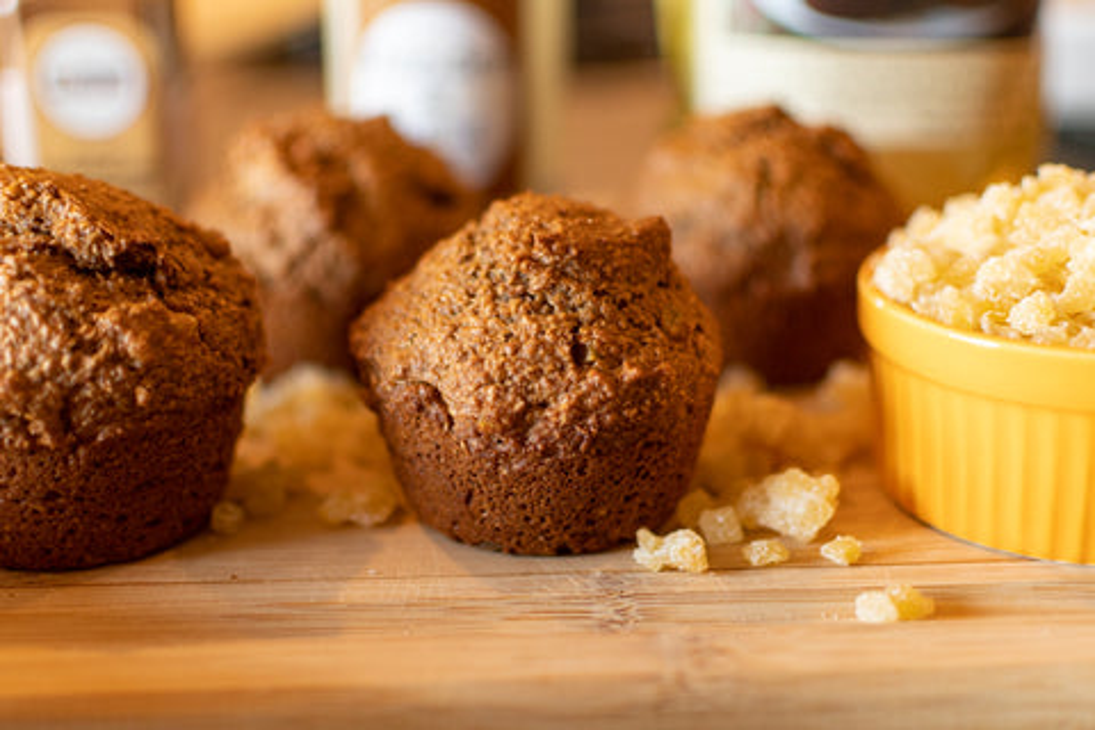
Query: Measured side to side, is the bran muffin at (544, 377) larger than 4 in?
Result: No
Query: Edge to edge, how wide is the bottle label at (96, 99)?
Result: Roughly 2 in
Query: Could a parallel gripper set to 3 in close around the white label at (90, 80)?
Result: Yes
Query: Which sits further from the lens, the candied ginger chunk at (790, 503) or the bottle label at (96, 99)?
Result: The bottle label
